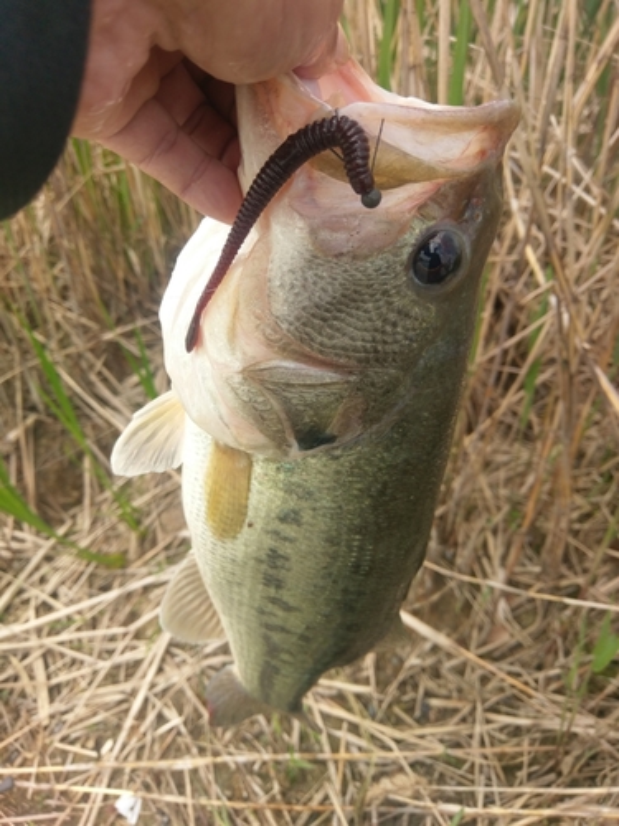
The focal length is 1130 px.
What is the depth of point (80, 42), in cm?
35.8
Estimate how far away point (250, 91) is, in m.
0.412
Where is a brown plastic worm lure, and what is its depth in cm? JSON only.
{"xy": [276, 180], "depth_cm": 39.2}
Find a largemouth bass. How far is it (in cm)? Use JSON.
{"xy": [321, 384], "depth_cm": 44.6}
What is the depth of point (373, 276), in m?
0.427
